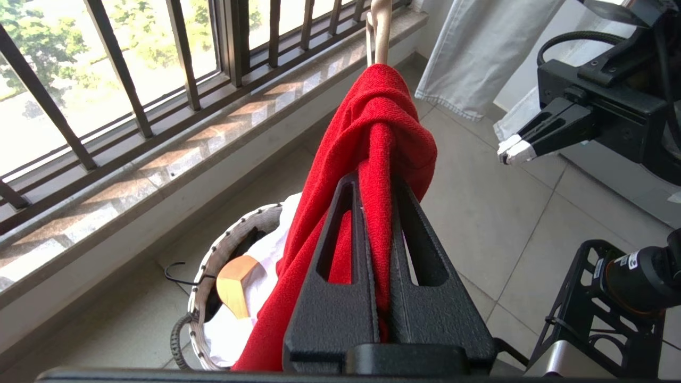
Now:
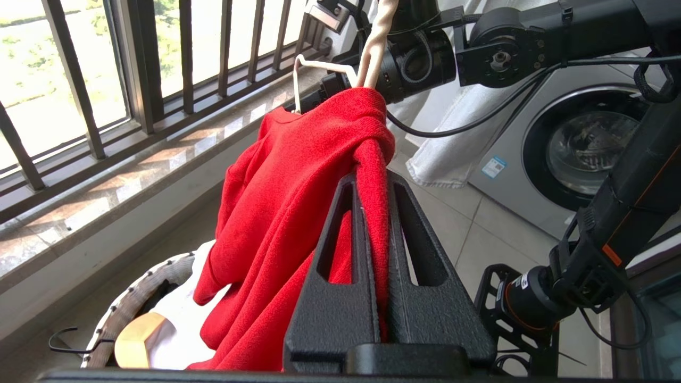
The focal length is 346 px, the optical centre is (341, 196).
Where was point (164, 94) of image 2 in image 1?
[251, 47]
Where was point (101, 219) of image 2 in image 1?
[197, 167]
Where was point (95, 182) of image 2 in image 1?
[191, 132]
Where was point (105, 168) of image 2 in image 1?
[199, 119]
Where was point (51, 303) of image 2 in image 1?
[156, 238]
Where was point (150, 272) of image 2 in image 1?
[243, 219]
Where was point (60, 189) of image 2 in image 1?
[164, 138]
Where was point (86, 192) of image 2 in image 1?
[185, 141]
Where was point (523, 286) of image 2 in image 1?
[631, 266]
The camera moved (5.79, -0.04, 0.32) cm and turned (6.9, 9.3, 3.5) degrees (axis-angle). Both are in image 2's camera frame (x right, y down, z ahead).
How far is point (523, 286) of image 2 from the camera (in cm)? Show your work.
In image 1: (631, 266)
Lens distortion: small
Without the rotation = (631, 266) rotated by (-6.9, -9.3, -3.5) degrees = (557, 285)
Shift in x = 557 - 523 = 34 px
Pixels from centre = 557 - 341 = 216 px
Depth = (focal length * move right - pixels from centre * move ahead) / shift = (346 * 5.79 - 216 * 0.32) / 34 = (2003.34 - 69.12) / 34 = 1934.22 / 34 = 56.9 cm
